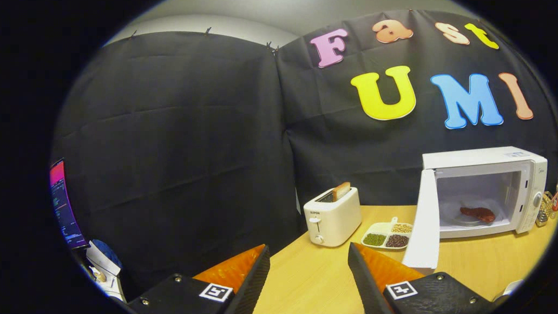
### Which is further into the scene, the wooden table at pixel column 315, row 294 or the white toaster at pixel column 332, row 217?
the white toaster

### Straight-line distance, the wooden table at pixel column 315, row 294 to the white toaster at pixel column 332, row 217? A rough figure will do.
0.25 m

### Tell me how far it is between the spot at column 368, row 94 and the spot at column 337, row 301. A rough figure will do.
0.93 m

